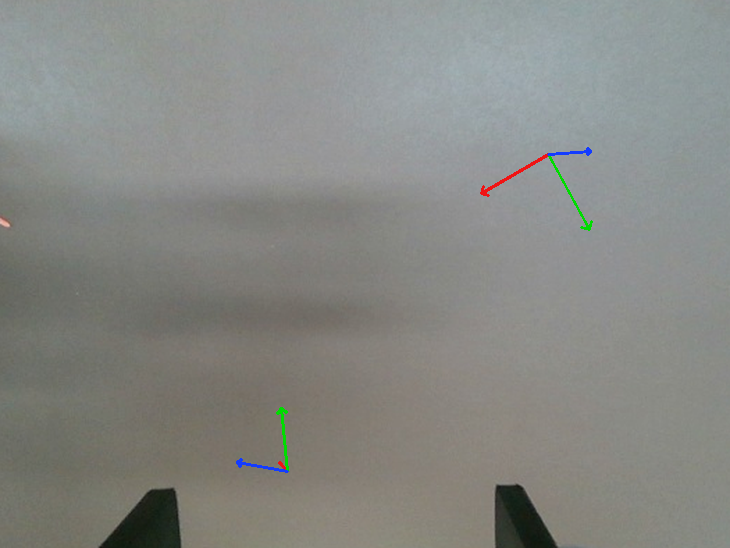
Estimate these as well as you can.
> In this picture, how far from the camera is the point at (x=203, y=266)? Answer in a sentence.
From where the picture was taken, the point at (x=203, y=266) is about 21.2in away.
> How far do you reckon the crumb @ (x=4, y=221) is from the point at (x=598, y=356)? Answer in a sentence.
The direct distance between the crumb @ (x=4, y=221) and the point at (x=598, y=356) works out to 24.0in.
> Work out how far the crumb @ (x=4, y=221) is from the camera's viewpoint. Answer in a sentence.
From the viewpoint of this photo, the crumb @ (x=4, y=221) is 21.3in away.
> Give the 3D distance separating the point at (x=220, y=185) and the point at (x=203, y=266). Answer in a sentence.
The Euclidean distance from the point at (x=220, y=185) to the point at (x=203, y=266) measures 3.2in.
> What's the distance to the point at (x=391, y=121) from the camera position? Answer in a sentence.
Looking through the camera, the point at (x=391, y=121) is about 19.3in away.
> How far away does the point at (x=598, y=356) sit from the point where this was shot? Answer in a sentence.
The camera sees the point at (x=598, y=356) at a depth of 20.9in.
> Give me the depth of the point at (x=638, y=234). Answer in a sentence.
The point at (x=638, y=234) has a depth from the camera of 19.6in.
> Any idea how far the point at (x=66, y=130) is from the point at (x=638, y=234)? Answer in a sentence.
The distance from the point at (x=66, y=130) to the point at (x=638, y=234) is 21.5in.
